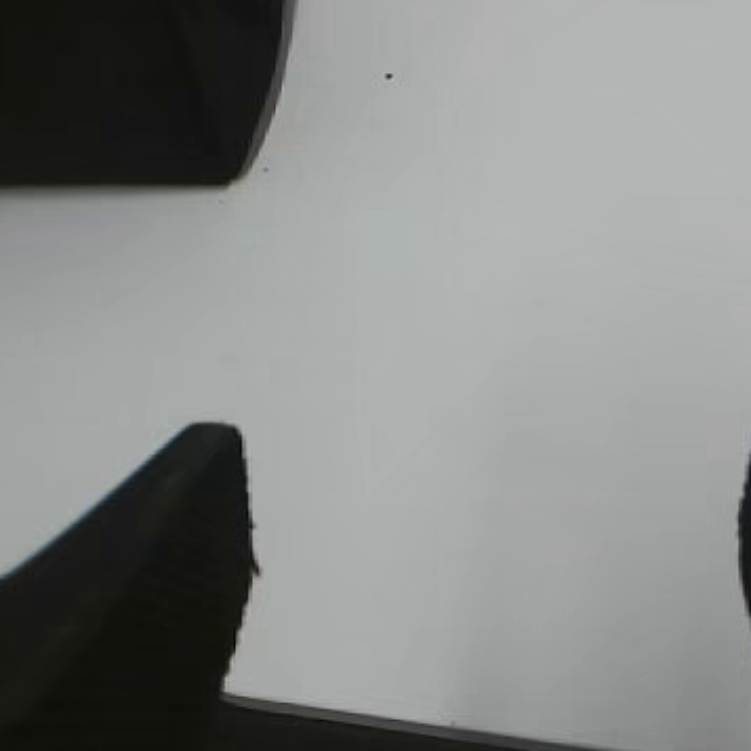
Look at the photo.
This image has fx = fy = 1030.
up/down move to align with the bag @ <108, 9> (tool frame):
up: 1.1 centimetres
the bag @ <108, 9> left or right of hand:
left
